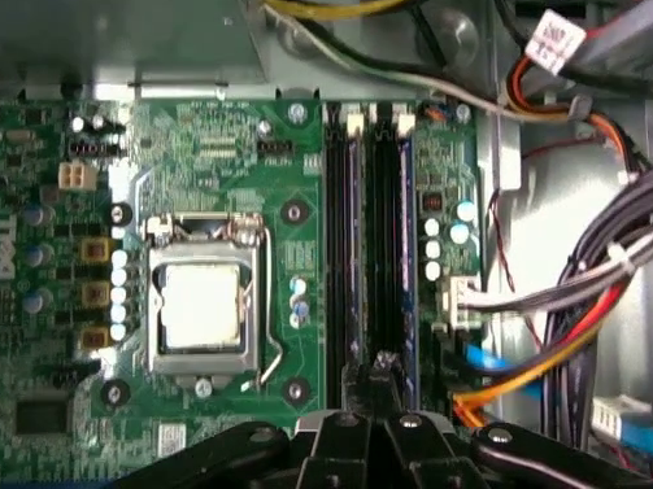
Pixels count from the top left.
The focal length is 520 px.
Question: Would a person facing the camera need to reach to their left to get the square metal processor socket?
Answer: No

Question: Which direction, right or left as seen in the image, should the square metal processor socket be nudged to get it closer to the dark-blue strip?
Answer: Right

